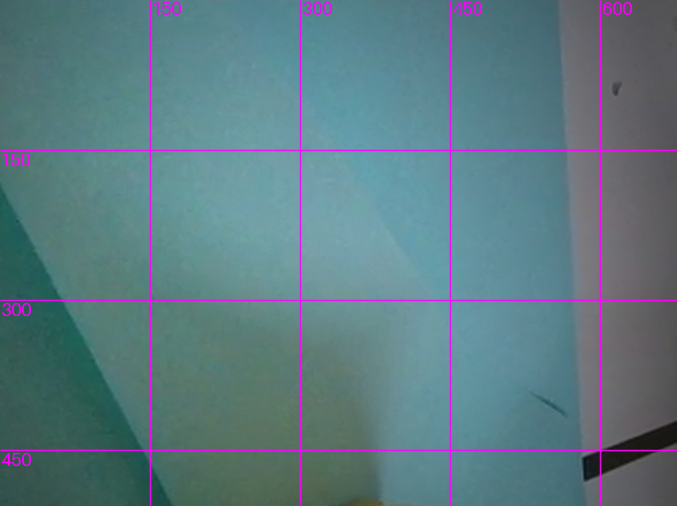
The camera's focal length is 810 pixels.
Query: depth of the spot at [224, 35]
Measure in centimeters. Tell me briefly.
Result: About 7.5 centimeters.
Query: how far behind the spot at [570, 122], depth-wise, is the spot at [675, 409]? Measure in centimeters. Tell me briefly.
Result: I'd say 2.3 centimeters.
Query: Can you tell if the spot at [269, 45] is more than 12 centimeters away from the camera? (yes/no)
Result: no
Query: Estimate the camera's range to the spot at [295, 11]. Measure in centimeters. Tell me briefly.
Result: Estimated at 8.2 centimeters.
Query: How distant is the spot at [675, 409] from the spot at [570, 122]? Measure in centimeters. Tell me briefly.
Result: It comes to 5.6 centimeters.
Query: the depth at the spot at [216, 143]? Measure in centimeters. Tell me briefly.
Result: Its depth is about 7.6 centimeters.
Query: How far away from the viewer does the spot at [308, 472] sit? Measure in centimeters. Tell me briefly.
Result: 8.5 centimeters, roughly.
